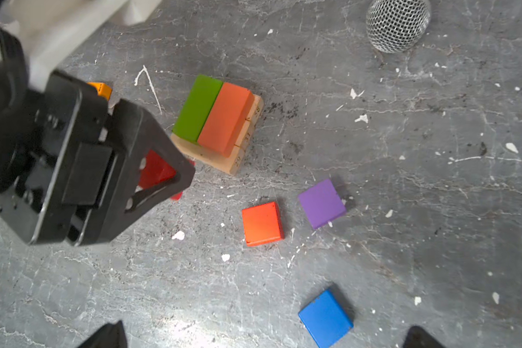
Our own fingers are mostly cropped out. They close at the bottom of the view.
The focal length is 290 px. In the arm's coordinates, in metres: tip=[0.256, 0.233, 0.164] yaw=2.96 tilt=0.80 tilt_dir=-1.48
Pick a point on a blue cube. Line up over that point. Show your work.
Blue cube: pixel (325, 320)
Spot straight below the gripper: (311, 295)
Gap right in the picture ≈ 0.012 m
Gap up in the picture ≈ -0.015 m
Picture right, in the arm's axes = (cos(yaw), sin(yaw)) = (cos(2.96), sin(2.96)) = (-0.984, 0.181)
Picture up, in the arm's axes = (-sin(yaw), cos(yaw)) = (-0.181, -0.984)
Move = gap right × picture right + gap up × picture up = 0.012 × (-0.984, 0.181) + (-0.015) × (-0.181, -0.984) = (-0.009, 0.017) m
Goal = tip + move = (0.256, 0.233) + (-0.009, 0.017) = (0.247, 0.250) m
Length of the move = √((-0.009)² + 0.017²) = 0.019 m
Lined up already (within 0.02 m)? 0.019 < 0.02, so yes
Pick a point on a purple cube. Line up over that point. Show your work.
Purple cube: pixel (319, 200)
Spot straight below the gripper: (311, 295)
Gap right in the picture ≈ 0.013 m
Gap up in the picture ≈ 0.068 m
Picture right, in the arm's axes = (cos(yaw), sin(yaw)) = (cos(2.96), sin(2.96)) = (-0.984, 0.181)
Picture up, in the arm's axes = (-sin(yaw), cos(yaw)) = (-0.181, -0.984)
Move = gap right × picture right + gap up × picture up = 0.013 × (-0.984, 0.181) + 0.068 × (-0.181, -0.984) = (-0.025, -0.065) m
Goal = tip + move = (0.256, 0.233) + (-0.025, -0.065) = (0.231, 0.168) m
Length of the move = √((-0.025)² + (-0.065)²) = 0.070 m
Lined up already (within 0.02 m)? 0.070 ≥ 0.02, so no
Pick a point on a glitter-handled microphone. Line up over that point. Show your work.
Glitter-handled microphone: pixel (400, 10)
Spot straight below the gripper: (311, 295)
Gap right in the picture ≈ 0.086 m
Gap up in the picture ≈ 0.197 m
Picture right, in the arm's axes = (cos(yaw), sin(yaw)) = (cos(2.96), sin(2.96)) = (-0.984, 0.181)
Picture up, in the arm's axes = (-sin(yaw), cos(yaw)) = (-0.181, -0.984)
Move = gap right × picture right + gap up × picture up = 0.086 × (-0.984, 0.181) + 0.197 × (-0.181, -0.984) = (-0.120, -0.178) m
Goal = tip + move = (0.256, 0.233) + (-0.120, -0.178) = (0.136, 0.055) m
Length of the move = √((-0.120)² + (-0.178)²) = 0.215 m
Lined up already (within 0.02 m)? 0.215 ≥ 0.02, so no
